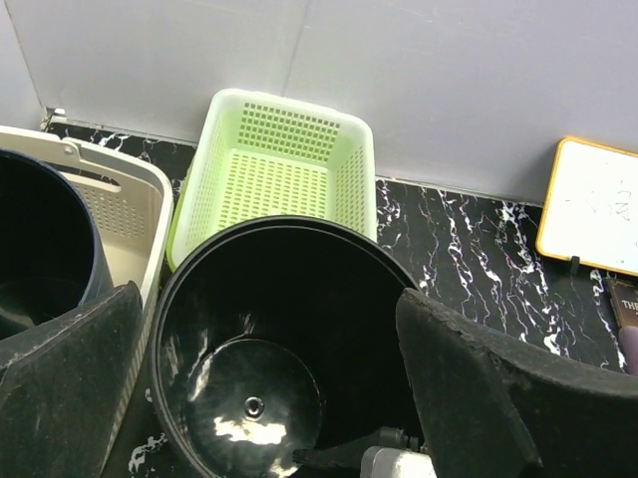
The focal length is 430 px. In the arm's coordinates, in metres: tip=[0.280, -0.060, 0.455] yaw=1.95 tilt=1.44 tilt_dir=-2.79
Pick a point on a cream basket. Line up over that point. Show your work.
Cream basket: pixel (132, 194)
Where the gripper would land: (194, 449)
Offset right in the image ≈ -0.109 m
Offset up in the image ≈ 0.262 m
Image right, in the arm's axes = (cos(yaw), sin(yaw)) = (cos(1.95), sin(1.95)) = (-0.370, 0.929)
Image up, in the arm's axes = (-sin(yaw), cos(yaw)) = (-0.929, -0.370)
Move = offset right × image right + offset up × image up = -0.109 × (-0.370, 0.929) + 0.262 × (-0.929, -0.370) = (-0.203, -0.198) m
New position = tip + move = (0.280, -0.060) + (-0.203, -0.198) = (0.077, -0.258) m
Length of the move = √((-0.203)² + (-0.198)²) = 0.284 m
Lined up already (within 0.02 m)? 0.284 ≥ 0.02, so no
